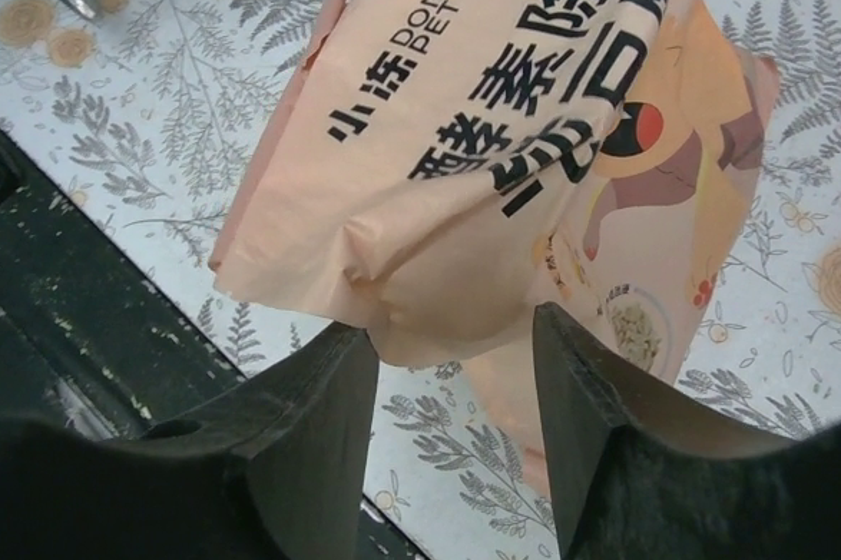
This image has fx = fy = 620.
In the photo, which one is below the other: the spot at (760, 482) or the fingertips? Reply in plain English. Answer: In the photo, the spot at (760, 482) is below the fingertips.
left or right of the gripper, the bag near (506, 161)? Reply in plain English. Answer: right
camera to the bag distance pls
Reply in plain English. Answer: Roughly 13.8cm from the viewpoint.
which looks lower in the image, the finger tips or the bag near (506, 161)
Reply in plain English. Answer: In the image, the finger tips appear lower than the bag near (506, 161).
